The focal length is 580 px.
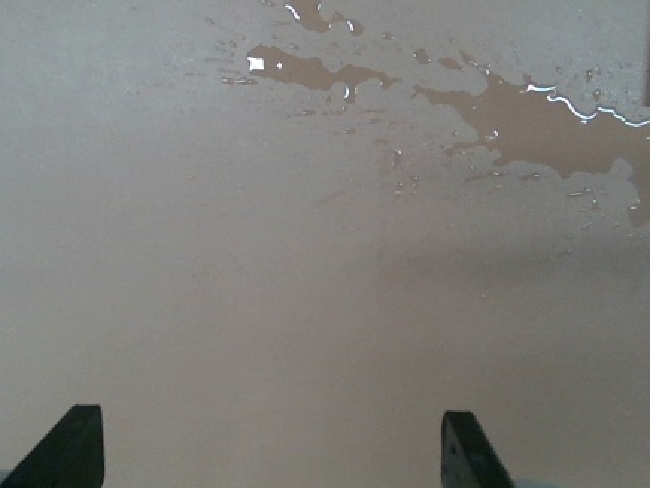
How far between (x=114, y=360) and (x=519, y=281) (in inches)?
18.04

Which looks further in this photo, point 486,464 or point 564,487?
point 564,487

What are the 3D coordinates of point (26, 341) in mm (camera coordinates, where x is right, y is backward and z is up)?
(-338, -646, -110)

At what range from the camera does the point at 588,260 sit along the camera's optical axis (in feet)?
2.049

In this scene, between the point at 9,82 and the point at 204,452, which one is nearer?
the point at 9,82

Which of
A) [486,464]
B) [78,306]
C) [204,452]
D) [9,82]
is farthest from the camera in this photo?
[204,452]

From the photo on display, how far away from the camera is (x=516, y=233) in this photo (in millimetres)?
618

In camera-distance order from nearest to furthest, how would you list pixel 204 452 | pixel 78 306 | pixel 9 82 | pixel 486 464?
pixel 486 464 → pixel 9 82 → pixel 78 306 → pixel 204 452

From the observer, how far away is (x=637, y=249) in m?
0.622

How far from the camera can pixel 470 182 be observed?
605mm

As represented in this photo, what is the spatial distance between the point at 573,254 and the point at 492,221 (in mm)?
95

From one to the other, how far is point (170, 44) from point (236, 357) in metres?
0.342

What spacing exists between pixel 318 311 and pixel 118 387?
247 millimetres

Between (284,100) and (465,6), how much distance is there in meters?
0.202

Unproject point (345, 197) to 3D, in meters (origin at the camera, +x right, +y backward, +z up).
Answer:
(0.021, -0.608, 0.049)

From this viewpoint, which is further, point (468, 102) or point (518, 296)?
point (518, 296)

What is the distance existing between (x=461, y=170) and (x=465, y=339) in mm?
187

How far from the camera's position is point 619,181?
60.5 cm

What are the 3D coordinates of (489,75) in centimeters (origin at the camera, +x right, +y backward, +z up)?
(16.6, -57.9, 17.0)

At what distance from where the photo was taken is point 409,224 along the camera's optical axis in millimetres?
615

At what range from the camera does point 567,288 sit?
632mm

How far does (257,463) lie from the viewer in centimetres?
68.1

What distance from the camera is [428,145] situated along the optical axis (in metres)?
0.596
